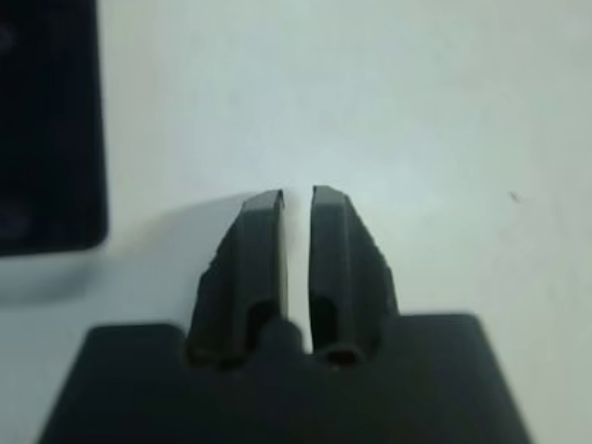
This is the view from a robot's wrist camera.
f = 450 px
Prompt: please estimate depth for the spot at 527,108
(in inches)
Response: That's 6.2 inches.

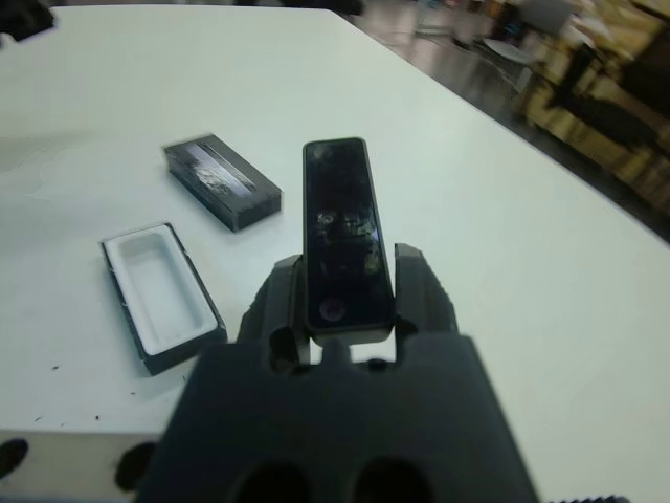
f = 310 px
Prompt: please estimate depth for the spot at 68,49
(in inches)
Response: That's 16.6 inches.

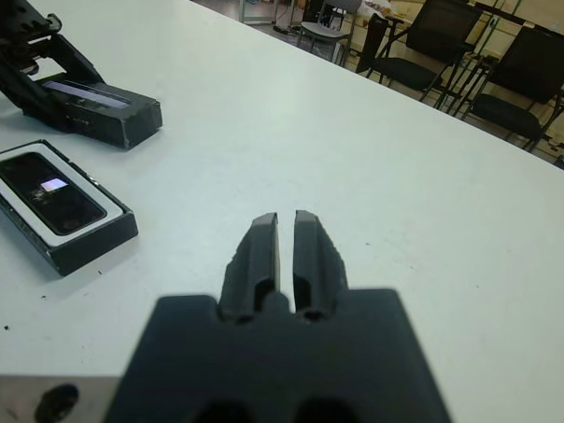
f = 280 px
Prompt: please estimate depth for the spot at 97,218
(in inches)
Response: That's 6.5 inches.

